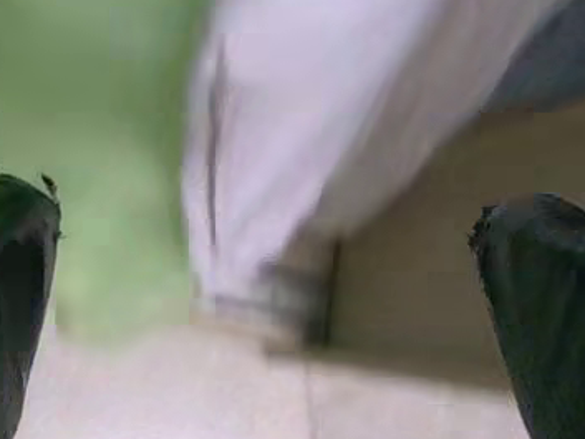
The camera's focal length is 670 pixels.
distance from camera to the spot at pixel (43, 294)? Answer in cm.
roughly 9.3 cm
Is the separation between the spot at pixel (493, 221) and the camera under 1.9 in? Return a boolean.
false
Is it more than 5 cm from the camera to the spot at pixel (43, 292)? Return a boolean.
true
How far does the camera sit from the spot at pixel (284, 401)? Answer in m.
roughly 0.667 m
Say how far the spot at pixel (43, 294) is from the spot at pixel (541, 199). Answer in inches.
roughly 2.8 in
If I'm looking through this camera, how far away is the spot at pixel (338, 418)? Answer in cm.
roughly 68.9 cm
